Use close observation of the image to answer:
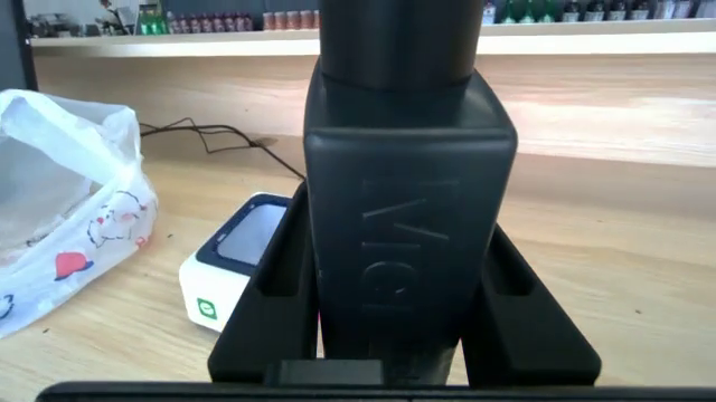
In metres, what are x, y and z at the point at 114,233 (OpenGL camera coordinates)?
(-0.233, -0.030, -0.351)

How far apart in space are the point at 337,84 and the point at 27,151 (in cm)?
55.0

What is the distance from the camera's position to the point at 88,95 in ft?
2.47

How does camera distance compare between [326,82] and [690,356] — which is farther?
[690,356]

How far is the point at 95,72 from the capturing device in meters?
0.70

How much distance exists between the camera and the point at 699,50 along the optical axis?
0.33m

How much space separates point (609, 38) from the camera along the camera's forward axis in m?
0.34

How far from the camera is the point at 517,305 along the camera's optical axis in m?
0.07

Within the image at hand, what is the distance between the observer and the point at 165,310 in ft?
1.02

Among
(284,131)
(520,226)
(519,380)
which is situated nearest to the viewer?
(519,380)

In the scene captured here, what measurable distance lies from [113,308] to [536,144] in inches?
21.20

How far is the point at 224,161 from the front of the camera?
57.7cm

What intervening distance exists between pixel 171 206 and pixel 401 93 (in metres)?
0.47

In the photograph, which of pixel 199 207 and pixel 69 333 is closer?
pixel 69 333

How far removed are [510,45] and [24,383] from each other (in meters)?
0.50

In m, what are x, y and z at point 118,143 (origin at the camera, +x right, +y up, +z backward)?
(-0.268, 0.067, -0.409)

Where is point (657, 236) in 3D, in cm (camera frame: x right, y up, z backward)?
(30.0, -3.4, -36.3)

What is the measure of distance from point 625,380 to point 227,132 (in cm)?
64.9

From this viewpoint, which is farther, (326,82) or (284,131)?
(284,131)

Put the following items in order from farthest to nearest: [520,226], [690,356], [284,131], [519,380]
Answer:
1. [284,131]
2. [520,226]
3. [690,356]
4. [519,380]

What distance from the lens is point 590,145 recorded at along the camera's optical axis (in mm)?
498

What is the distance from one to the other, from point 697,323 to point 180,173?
1.974ft

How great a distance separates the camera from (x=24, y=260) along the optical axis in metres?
0.33
